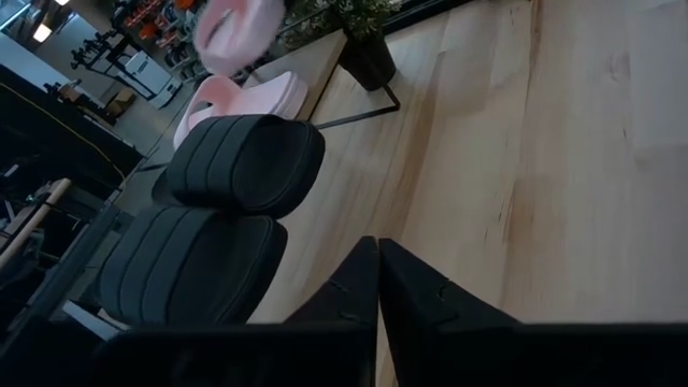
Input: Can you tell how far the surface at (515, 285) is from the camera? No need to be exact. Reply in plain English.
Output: Depth: 291 mm.
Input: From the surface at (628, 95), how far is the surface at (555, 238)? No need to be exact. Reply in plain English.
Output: Just about 166 mm.
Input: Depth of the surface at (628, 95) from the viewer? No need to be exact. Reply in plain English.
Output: About 331 mm.
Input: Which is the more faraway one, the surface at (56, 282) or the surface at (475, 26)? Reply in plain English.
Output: The surface at (56, 282) is further away.
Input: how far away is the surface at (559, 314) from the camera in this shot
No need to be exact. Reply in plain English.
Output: The camera is 261 mm from the surface at (559, 314).
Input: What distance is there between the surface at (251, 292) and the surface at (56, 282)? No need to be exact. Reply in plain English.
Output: roughly 2713 mm
